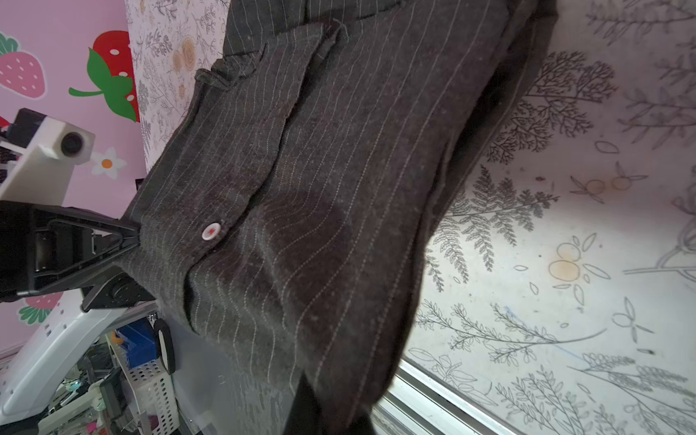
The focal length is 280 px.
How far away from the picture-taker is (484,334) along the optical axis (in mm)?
193

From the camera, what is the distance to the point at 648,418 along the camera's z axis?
15.1cm

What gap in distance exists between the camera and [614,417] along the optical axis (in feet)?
0.524

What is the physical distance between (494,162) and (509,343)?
10.8cm

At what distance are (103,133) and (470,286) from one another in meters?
0.718

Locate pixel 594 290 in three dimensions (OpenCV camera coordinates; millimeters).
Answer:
(127, 35, 153)

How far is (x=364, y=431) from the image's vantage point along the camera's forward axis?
0.206ft

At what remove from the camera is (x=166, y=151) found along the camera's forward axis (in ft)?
0.872

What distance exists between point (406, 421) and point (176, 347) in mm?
613

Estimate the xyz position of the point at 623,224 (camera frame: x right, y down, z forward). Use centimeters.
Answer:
(13.1, 0.3, 14.1)

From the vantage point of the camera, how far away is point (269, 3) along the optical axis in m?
0.215

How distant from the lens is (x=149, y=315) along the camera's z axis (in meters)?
0.696

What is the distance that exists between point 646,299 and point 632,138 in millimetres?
72

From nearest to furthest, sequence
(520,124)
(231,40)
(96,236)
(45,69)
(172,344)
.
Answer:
(520,124)
(96,236)
(231,40)
(45,69)
(172,344)

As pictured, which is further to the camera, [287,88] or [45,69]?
[45,69]

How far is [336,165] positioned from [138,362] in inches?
31.94

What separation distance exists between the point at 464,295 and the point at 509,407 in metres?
0.073

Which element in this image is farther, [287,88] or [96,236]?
[96,236]

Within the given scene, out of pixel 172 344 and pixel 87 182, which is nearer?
pixel 87 182

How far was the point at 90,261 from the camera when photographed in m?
0.221

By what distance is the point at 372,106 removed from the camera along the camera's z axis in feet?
0.479

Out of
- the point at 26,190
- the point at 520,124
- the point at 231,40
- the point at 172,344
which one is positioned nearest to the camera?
the point at 520,124

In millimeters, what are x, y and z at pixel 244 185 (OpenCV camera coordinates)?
(-76, -22, 196)
